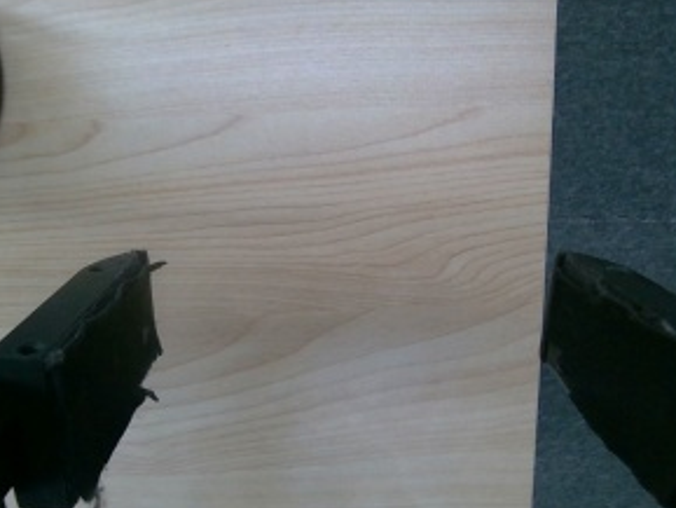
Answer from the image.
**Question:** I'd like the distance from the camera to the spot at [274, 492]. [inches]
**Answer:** 10.6

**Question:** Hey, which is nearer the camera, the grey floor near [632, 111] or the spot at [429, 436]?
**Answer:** spot at [429, 436]

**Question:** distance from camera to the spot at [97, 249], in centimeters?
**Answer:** 23.5

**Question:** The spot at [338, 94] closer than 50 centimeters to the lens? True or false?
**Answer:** True

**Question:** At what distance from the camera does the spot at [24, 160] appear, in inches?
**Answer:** 8.8

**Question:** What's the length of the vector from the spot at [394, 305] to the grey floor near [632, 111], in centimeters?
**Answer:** 84.8

